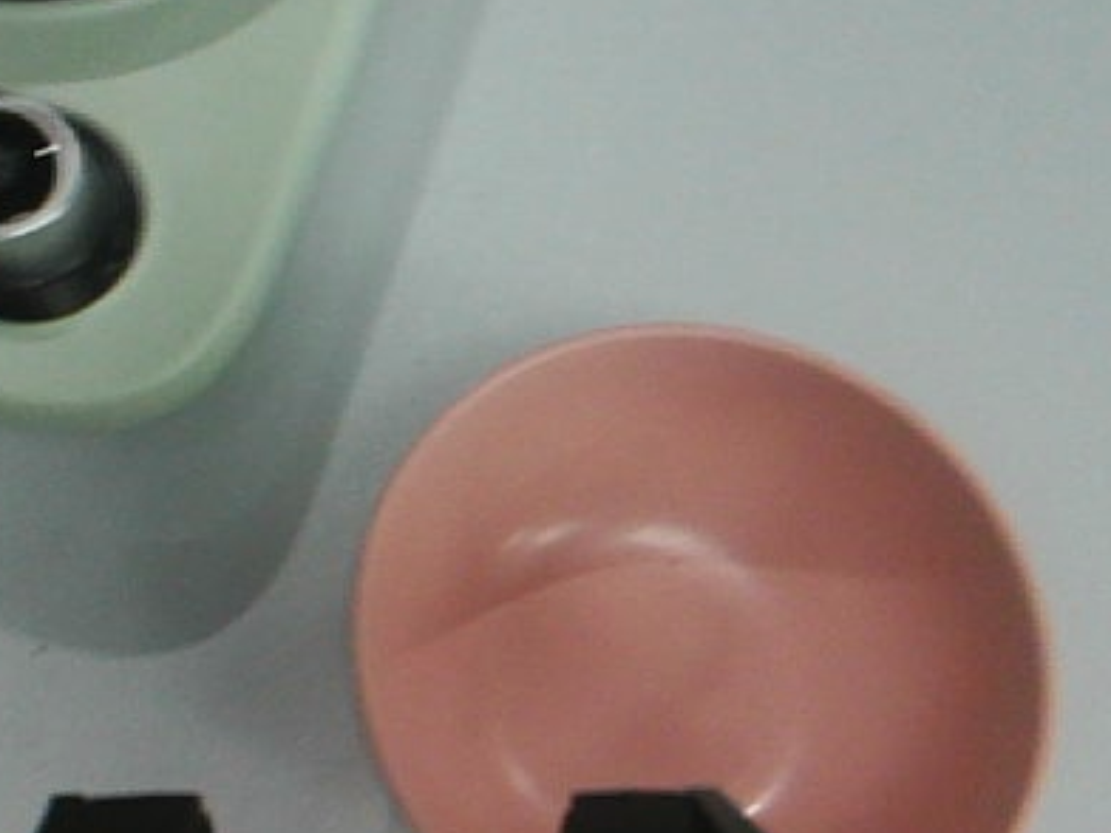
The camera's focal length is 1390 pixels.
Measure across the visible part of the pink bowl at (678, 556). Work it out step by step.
Real span ≈ 13.3 cm
Opposite edges: (355, 633), (1041, 633)
Span in the image = 1041 - 355 = 686 px
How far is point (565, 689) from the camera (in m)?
0.318
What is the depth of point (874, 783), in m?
0.299
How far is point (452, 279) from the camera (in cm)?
36.6
